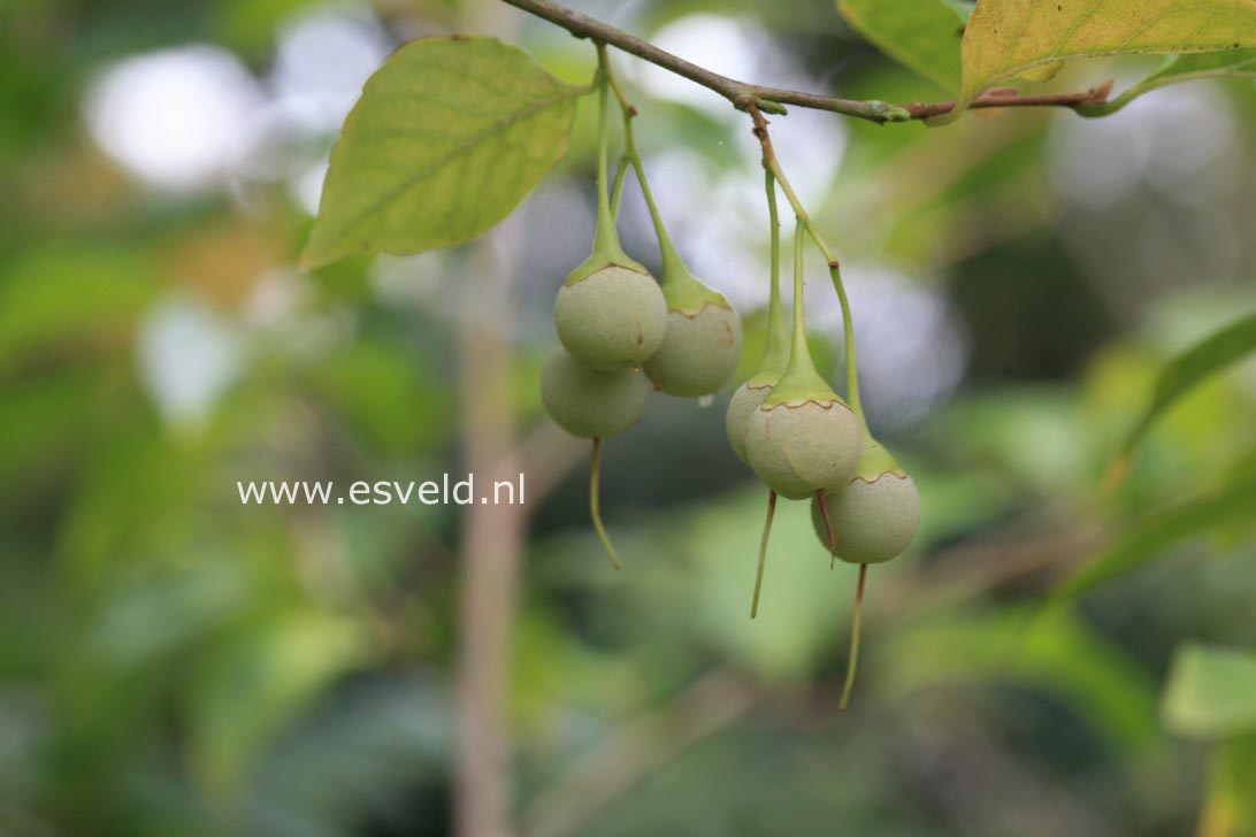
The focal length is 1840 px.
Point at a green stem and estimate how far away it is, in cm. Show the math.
Position in the image: (832, 266)
Opposite edges: (753, 110), (867, 427)
Apparent span = √((867 - 753)² + (427 - 110)²) = 337 px
Physical span ≈ 3.6 cm
Distance = focal length × physical span / apparent span = 1840 × 3.6 / 337 = 19.7 cm
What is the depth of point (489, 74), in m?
0.21
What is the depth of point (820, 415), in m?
0.19
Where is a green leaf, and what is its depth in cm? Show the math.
Position in the image: (439, 148)
Opposite edges: (301, 256), (548, 73)
Apparent span = √((548 - 301)² + (256 - 73)²) = 307 px
Physical span ≈ 3.6 cm
Distance = focal length × physical span / apparent span = 1840 × 3.6 / 307 = 21.6 cm
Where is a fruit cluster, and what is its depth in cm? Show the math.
Position in the image: (702, 365)
Opposite edges: (591, 254), (903, 550)
Apparent span = √((903 - 591)² + (550 - 254)²) = 430 px
Physical span ≈ 4.7 cm
Distance = focal length × physical span / apparent span = 1840 × 4.7 / 430 = 20.1 cm
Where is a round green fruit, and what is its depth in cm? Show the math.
Position in the image: (803, 446)
Opposite edges: (747, 447), (860, 446)
Apparent span = √((860 - 747)² + (447 - 446)²) = 113 px
Physical span ≈ 1.2 cm
Distance = focal length × physical span / apparent span = 1840 × 1.2 / 113 = 19.5 cm
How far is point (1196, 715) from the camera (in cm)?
27.4
